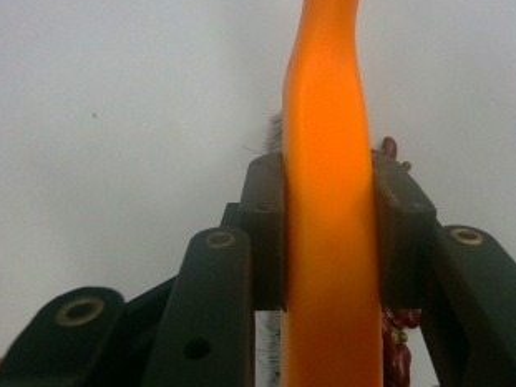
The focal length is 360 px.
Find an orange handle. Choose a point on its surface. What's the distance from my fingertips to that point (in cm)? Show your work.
Where the fingertips would meet: at (323, 208), depth ≈ 11.2 cm
Orange handle: at (331, 349), depth ≈ 8.1 cm
Ahead = object depth - fingertip depth = 8.1 - 11.2 = -3.1 cm
Right of the fingertips ≈ -0.1 cm
Down from the fingertips ≈ 3.0 cm
Straight-line distance = sqrt(ahead^2 + right^2 + down^2) = sqrt((-3.1)^2 + (-0.1)^2 + 3.0^2) = 4.3 cm
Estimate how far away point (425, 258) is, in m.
0.078
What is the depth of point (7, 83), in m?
0.181
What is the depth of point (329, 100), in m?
0.084
